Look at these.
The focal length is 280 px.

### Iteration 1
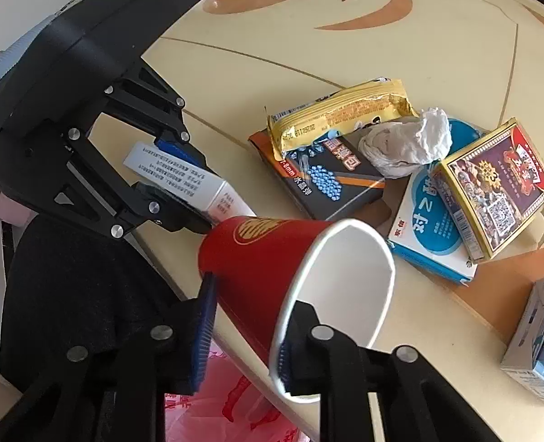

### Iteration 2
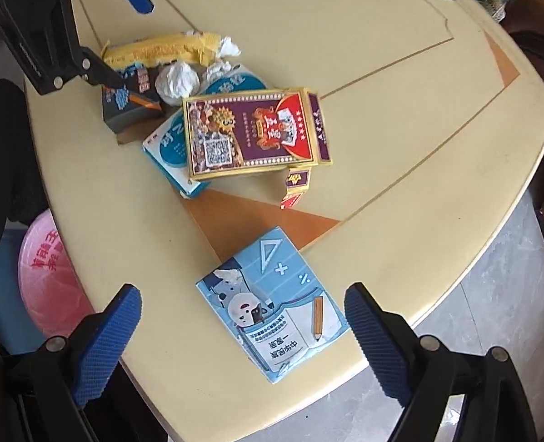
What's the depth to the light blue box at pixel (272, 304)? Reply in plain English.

About 170 millimetres from the camera.

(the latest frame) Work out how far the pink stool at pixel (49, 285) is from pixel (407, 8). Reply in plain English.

Best guess: 802 millimetres.

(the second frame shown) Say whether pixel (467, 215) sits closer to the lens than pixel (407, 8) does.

Yes

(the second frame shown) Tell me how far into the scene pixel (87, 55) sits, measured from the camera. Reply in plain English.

Maybe 132 millimetres.

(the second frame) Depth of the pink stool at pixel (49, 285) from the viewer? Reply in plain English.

I'd say 427 millimetres.

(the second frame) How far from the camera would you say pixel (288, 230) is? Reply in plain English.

Its depth is about 222 millimetres.

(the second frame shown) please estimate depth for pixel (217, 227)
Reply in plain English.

219 millimetres, roughly.

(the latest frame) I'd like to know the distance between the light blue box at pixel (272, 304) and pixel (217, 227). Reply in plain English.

Approximately 80 millimetres.

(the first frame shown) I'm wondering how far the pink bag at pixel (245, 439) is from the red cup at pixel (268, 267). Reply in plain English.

Somewhere around 513 millimetres.

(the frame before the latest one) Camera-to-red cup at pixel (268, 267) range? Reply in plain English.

93 millimetres.

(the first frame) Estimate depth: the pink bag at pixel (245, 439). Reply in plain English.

About 411 millimetres.

